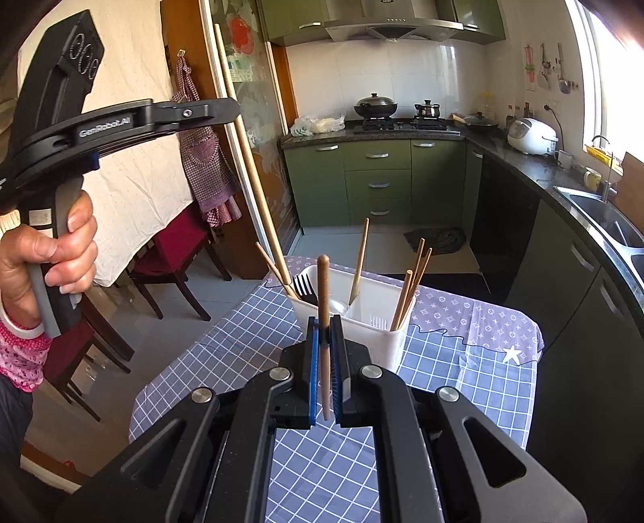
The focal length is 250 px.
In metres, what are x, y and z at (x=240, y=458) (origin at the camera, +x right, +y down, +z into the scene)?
(-0.019, 0.047, 0.045)

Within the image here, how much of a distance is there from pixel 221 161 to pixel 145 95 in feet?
1.877

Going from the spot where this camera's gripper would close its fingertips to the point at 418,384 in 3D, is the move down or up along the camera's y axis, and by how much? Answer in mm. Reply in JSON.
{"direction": "down", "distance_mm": 141}

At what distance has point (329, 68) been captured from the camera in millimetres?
1562

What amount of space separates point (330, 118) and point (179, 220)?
1297 mm

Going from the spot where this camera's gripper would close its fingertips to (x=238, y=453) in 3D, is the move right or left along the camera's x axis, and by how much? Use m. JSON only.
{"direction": "left", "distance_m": 0.021}

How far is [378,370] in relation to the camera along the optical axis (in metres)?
0.079

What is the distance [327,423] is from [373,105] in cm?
176.2

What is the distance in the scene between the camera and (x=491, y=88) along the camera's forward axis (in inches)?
49.45

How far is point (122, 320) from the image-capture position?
1.598 m

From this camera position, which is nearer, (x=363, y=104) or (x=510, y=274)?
(x=510, y=274)

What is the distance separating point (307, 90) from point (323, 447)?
2.256m

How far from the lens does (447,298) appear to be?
0.433 meters

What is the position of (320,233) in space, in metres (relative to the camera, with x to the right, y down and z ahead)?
(0.003, -0.270, 2.050)

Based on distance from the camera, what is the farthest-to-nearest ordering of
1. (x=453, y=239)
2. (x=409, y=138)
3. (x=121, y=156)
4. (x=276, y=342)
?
1. (x=453, y=239)
2. (x=409, y=138)
3. (x=121, y=156)
4. (x=276, y=342)

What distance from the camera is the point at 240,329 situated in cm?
46.5

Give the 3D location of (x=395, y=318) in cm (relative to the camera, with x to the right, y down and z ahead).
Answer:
(7.3, 5.2, 23.1)

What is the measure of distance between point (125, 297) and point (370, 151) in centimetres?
247.8

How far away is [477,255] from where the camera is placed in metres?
1.402

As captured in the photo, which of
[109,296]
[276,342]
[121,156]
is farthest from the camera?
[109,296]

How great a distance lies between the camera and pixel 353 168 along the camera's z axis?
1612 millimetres

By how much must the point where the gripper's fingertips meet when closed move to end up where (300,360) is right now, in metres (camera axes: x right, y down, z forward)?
(-0.009, 0.000, -0.037)

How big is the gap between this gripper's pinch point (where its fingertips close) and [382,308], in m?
0.179

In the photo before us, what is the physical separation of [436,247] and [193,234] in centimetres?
164.4

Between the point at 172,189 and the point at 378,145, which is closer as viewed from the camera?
the point at 172,189

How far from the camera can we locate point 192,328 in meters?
1.427

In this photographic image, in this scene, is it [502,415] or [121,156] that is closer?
[502,415]
